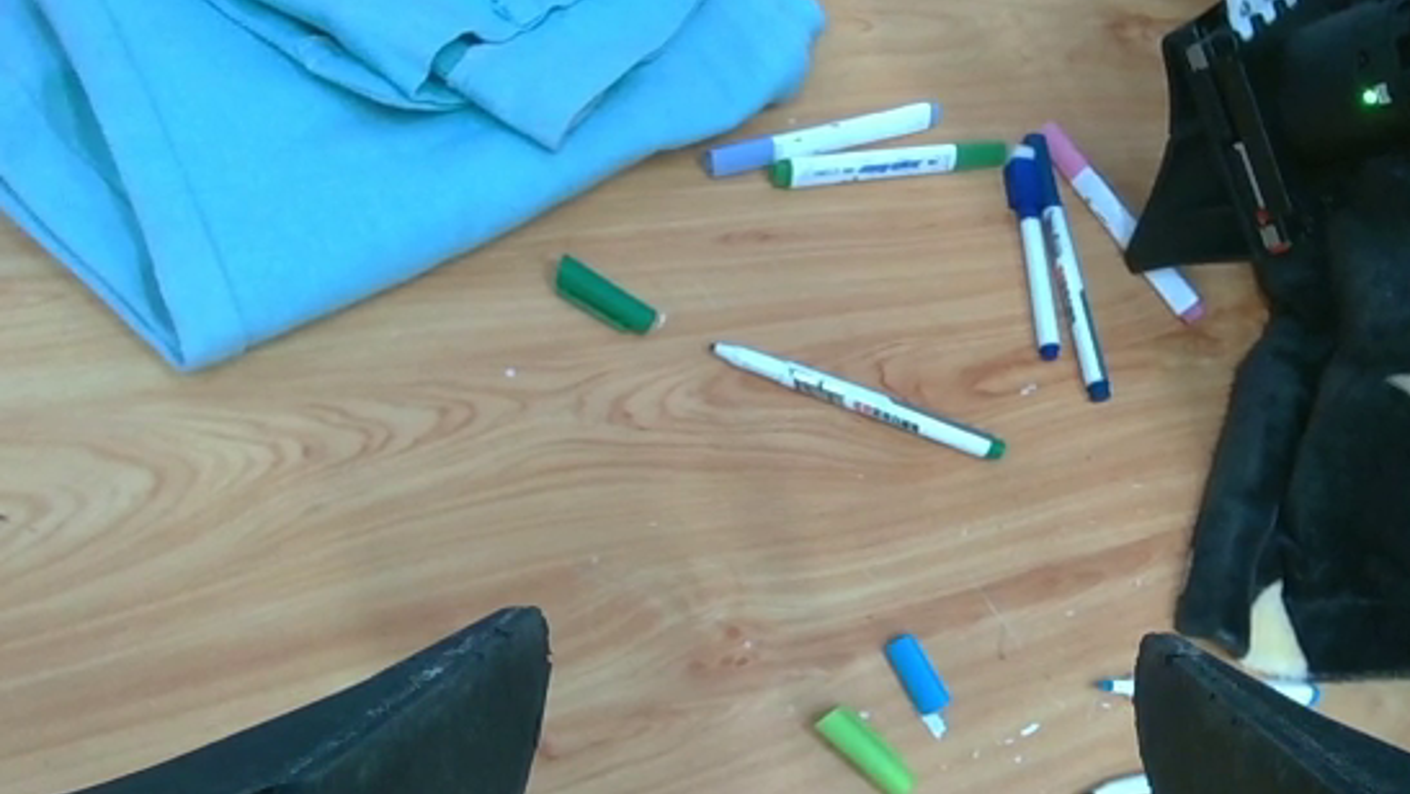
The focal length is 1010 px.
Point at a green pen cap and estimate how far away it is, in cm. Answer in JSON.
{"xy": [581, 284], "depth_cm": 38.6}
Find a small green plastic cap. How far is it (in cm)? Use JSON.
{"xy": [839, 725], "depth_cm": 36.4}
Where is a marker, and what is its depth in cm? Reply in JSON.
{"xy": [787, 375], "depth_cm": 40.7}
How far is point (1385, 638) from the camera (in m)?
0.458
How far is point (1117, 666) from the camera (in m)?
0.424
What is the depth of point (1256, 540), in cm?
44.5
